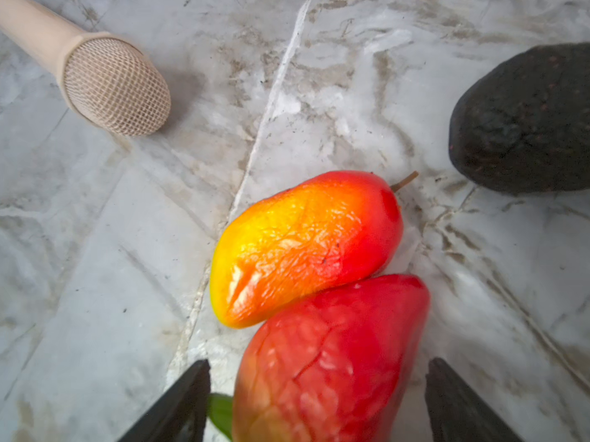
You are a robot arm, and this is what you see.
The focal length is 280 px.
- If the image is given a quarter turn counterclockwise, would the red strawberry at [337, 334] end up below or above the black oval fruit at [589, 117]?
A: above
B: below
- B: below
- If a vertical line swept across the image from right to left, which would it hit last: the red strawberry at [337, 334] or the black oval fruit at [589, 117]?
A: the red strawberry
B: the black oval fruit
- A: the red strawberry
